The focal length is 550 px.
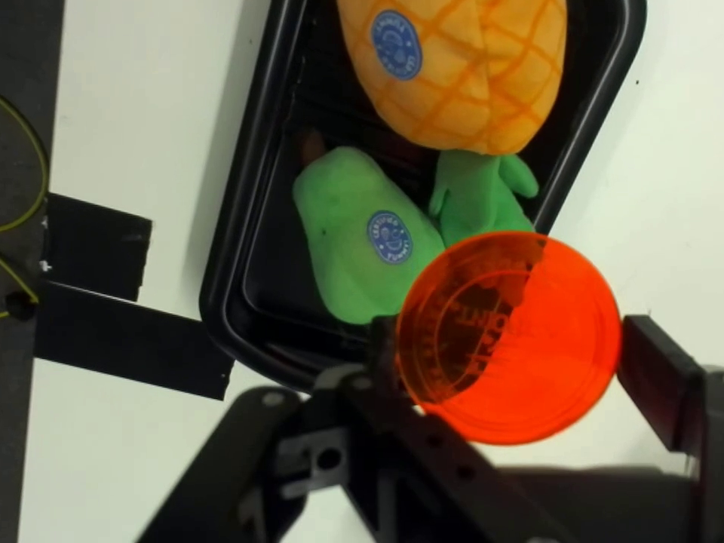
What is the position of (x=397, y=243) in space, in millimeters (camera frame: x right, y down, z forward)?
(16, -12, 236)

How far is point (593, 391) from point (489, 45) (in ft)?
0.374

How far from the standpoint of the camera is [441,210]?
25.2cm

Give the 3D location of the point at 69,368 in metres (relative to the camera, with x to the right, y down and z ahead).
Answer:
(-0.165, 0.055, 0.327)

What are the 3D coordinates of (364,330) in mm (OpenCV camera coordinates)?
(2, 33, 312)

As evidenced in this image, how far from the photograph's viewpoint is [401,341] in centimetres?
15.8

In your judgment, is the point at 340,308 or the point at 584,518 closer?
the point at 584,518

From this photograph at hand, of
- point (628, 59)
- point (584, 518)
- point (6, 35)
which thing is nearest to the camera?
point (584, 518)

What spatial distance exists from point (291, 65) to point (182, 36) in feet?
0.189

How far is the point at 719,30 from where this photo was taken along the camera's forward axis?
25.6cm

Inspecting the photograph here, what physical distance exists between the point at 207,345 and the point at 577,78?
9.39 inches

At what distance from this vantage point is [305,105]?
26.4 cm

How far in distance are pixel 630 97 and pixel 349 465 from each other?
24.0 cm

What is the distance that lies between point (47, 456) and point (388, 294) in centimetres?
25.4

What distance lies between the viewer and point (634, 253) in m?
0.305

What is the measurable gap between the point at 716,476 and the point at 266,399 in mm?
81

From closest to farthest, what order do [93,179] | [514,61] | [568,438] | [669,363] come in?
1. [669,363]
2. [514,61]
3. [93,179]
4. [568,438]

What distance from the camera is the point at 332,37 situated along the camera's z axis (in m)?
0.251

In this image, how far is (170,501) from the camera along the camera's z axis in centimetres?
9.0

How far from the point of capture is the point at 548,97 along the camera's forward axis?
7.89 inches

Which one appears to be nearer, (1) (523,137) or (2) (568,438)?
(1) (523,137)

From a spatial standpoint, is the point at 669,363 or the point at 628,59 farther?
the point at 628,59

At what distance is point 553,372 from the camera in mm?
156
